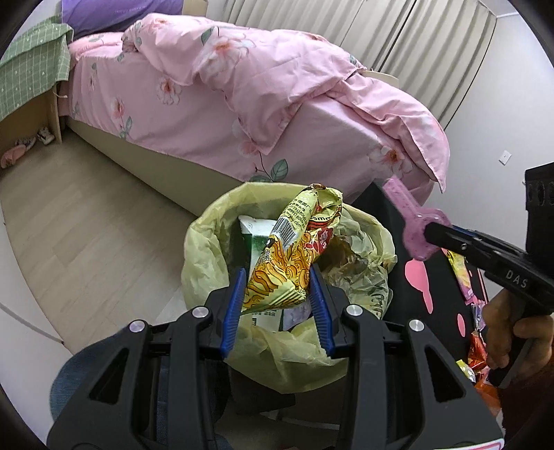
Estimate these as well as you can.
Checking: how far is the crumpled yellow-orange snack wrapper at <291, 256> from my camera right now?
12.8 cm
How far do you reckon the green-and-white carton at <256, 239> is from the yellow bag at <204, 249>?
8.6 cm
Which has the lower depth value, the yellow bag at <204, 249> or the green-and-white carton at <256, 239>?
the yellow bag
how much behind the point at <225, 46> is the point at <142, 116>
26.0 cm
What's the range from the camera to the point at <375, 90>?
39.2 cm
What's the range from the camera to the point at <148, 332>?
6.1 cm
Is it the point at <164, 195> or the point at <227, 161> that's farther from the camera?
the point at <164, 195>
